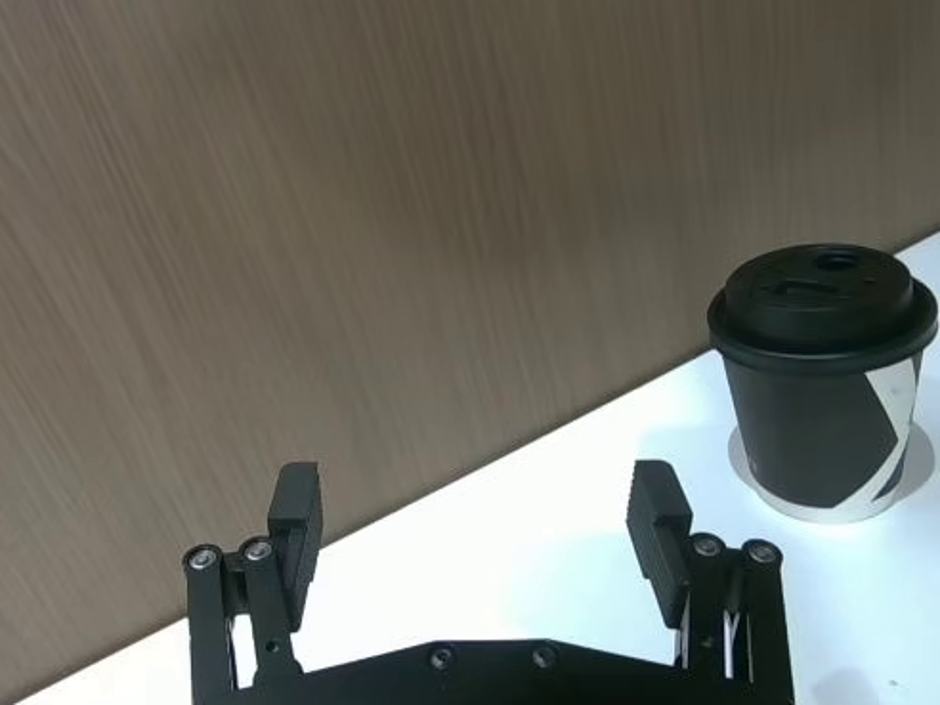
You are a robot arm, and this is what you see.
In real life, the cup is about 12.2 cm long.
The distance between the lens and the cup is 29.5 cm.
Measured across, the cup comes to 8.2 cm.
